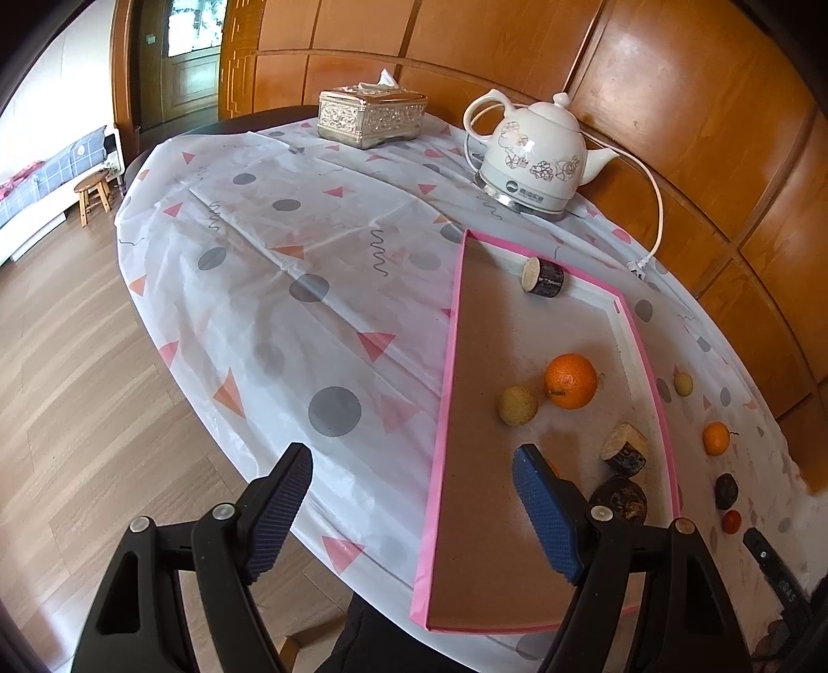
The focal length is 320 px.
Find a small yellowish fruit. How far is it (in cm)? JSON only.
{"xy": [518, 403], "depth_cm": 18.1}
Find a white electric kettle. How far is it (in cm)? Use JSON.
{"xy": [536, 160], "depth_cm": 33.5}
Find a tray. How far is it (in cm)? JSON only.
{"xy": [484, 573], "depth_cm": 13.9}
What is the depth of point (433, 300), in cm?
24.9
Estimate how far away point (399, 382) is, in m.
0.20
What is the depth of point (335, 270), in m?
0.24
